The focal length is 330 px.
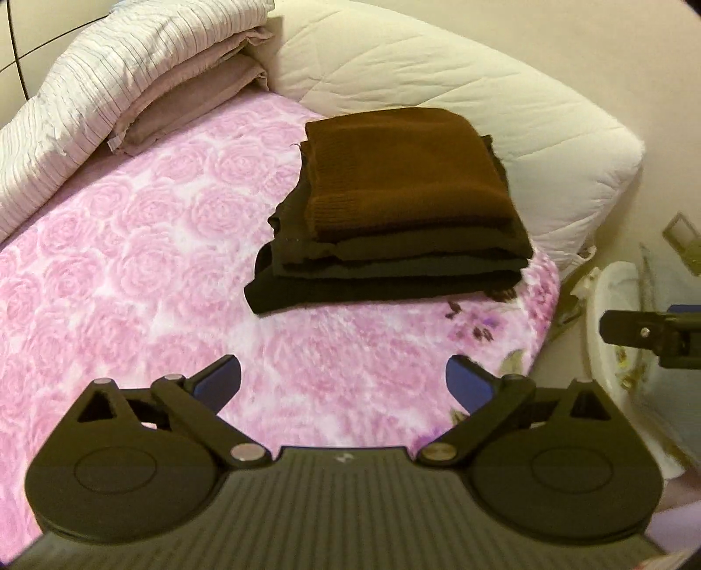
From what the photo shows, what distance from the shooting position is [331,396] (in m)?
0.348

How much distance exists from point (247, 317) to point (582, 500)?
0.394 m

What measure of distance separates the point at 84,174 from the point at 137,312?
0.443m

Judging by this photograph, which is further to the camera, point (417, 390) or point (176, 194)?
point (176, 194)

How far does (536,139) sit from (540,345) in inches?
14.82

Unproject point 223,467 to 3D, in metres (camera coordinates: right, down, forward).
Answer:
(-0.027, 0.040, 0.060)

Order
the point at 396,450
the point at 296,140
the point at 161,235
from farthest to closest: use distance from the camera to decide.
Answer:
the point at 296,140, the point at 161,235, the point at 396,450

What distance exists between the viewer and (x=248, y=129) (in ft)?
2.132

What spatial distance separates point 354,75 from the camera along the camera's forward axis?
628mm

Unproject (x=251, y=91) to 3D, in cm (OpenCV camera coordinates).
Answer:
(-27.0, -55.0, 77.6)

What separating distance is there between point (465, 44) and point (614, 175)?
40.3 cm

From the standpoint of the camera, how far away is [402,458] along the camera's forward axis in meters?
0.062

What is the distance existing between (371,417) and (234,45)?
0.866 meters

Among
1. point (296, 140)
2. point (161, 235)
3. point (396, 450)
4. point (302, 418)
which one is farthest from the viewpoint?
point (296, 140)

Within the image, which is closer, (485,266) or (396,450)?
(396,450)

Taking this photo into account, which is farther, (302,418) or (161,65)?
(161,65)

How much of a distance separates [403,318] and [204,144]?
54.7 centimetres

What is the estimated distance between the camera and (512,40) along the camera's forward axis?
49.8 cm

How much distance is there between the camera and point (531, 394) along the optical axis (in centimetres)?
7.9

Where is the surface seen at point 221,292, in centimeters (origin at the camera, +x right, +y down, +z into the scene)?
(-16.6, 0.7, 41.3)

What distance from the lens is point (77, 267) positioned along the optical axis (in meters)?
0.409

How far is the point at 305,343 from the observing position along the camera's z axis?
15.07 inches

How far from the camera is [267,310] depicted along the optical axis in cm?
40.2
